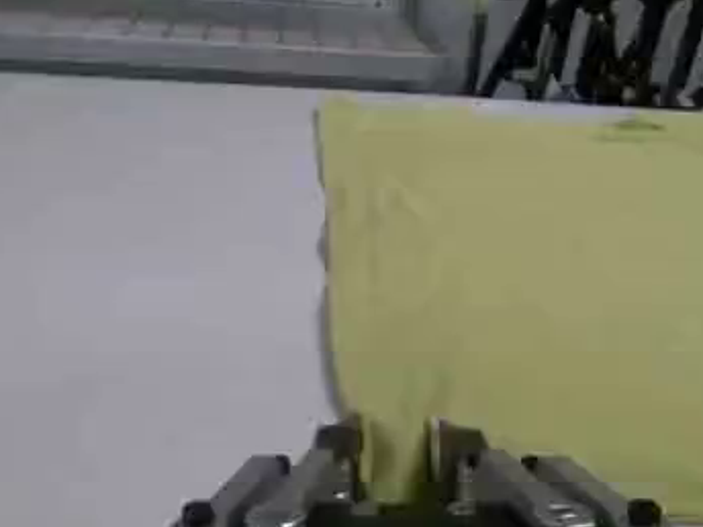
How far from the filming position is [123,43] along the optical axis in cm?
97.4

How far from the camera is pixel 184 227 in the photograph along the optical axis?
351mm

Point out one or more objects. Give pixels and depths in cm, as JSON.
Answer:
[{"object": "T-shirt", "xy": [663, 280], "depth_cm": 34.7}]

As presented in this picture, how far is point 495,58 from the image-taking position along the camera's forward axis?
140.1cm

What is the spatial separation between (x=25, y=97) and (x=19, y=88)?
2.5cm

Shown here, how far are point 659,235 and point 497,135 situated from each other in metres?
0.175

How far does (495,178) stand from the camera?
0.453 metres

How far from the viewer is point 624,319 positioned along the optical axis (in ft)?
1.017

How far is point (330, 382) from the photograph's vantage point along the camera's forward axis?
0.830 ft

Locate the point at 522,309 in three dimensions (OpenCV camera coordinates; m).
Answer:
(0.079, 0.021, 0.309)

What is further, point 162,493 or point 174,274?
point 174,274

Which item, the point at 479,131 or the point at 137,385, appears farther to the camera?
the point at 479,131

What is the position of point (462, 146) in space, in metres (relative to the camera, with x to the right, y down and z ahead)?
(0.083, -0.087, 0.506)

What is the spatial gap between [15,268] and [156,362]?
0.321 ft

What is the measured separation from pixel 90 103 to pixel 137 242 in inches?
9.06

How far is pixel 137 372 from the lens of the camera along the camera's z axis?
24.8 cm

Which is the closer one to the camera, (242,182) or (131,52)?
(242,182)

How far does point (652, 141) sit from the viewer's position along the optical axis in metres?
0.560
